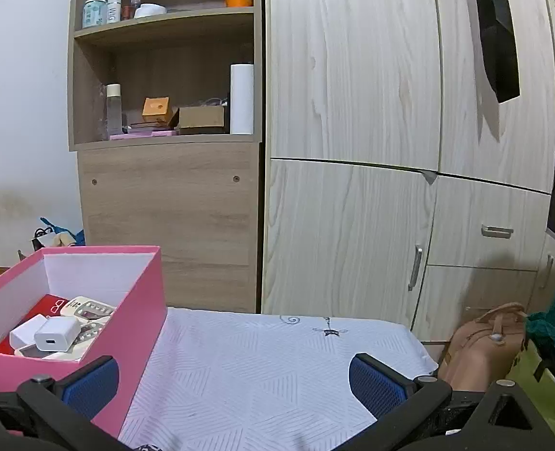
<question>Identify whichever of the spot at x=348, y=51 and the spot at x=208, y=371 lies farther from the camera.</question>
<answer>The spot at x=348, y=51.</answer>
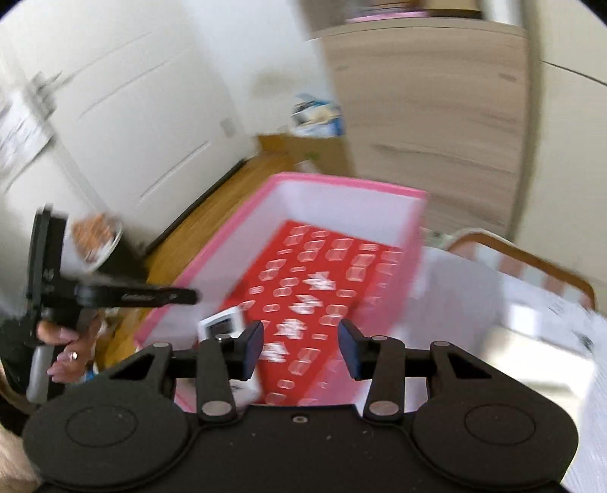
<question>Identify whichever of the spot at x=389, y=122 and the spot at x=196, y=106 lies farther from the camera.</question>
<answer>The spot at x=196, y=106.</answer>
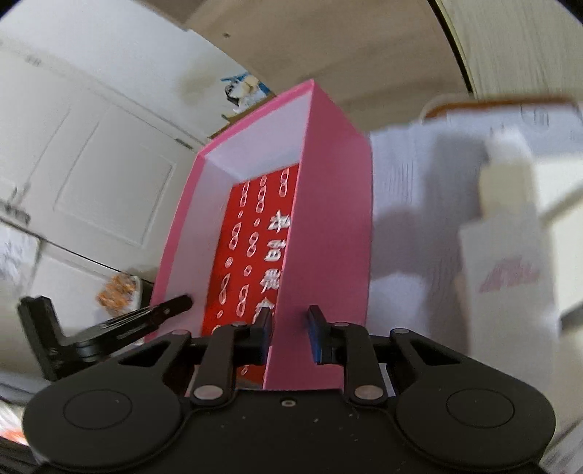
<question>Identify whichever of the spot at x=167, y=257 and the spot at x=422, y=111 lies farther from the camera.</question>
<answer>The spot at x=422, y=111.</answer>
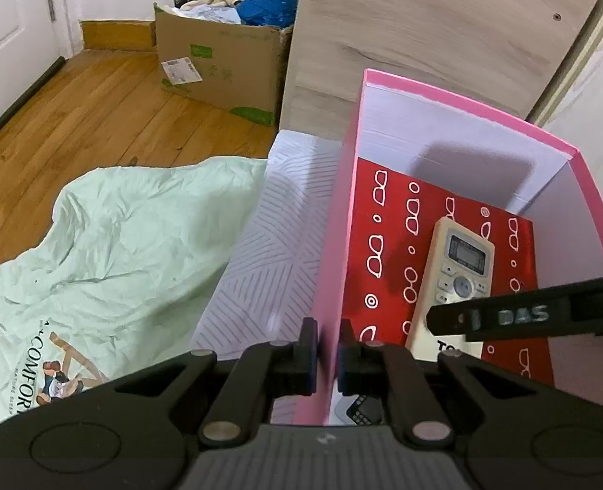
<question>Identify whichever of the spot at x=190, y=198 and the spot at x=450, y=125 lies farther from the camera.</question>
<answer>The spot at x=190, y=198.</answer>
